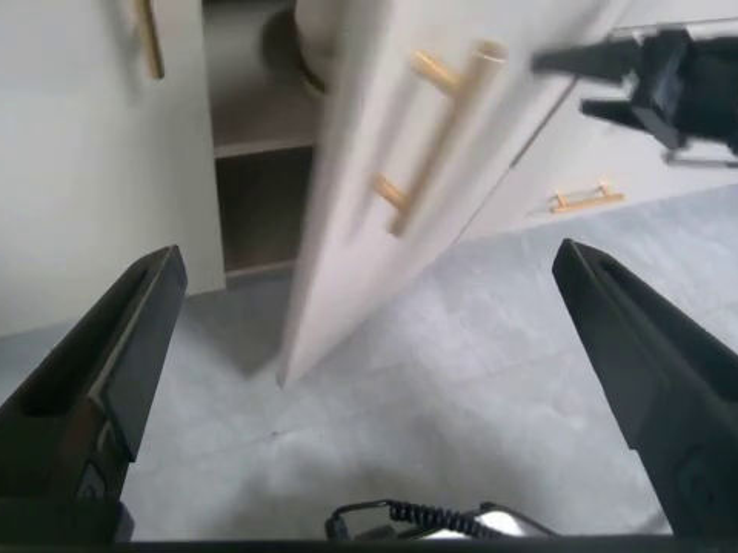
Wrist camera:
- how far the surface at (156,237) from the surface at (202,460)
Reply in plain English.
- It comes to 373 millimetres.
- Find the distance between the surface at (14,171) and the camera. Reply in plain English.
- Maybe 409 millimetres.
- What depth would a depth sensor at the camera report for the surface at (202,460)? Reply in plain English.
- 745 millimetres or so.
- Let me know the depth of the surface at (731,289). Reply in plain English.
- Around 1176 millimetres.
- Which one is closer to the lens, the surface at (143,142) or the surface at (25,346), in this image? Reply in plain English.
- It's the surface at (143,142).
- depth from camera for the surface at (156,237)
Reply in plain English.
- It's about 574 millimetres away.
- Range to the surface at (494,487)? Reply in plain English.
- It's roughly 823 millimetres from the lens.
